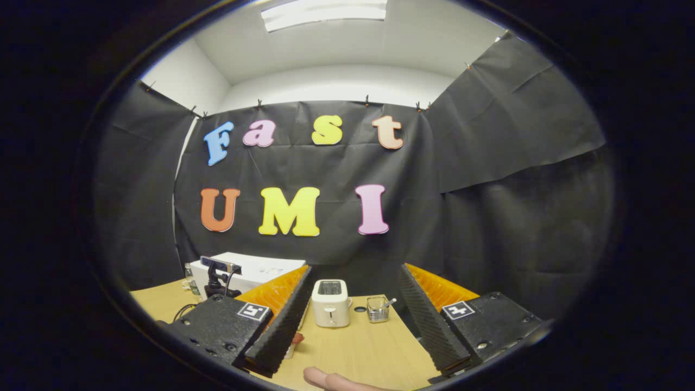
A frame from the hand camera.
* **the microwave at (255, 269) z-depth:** 55 cm.
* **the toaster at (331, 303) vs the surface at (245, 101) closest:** The toaster at (331, 303).
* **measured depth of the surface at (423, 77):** 132 cm.
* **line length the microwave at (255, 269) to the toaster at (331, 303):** 32 cm.
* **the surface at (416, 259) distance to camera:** 90 cm.
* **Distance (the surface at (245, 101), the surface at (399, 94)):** 138 cm.
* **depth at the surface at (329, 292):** 55 cm.
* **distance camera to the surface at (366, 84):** 126 cm.
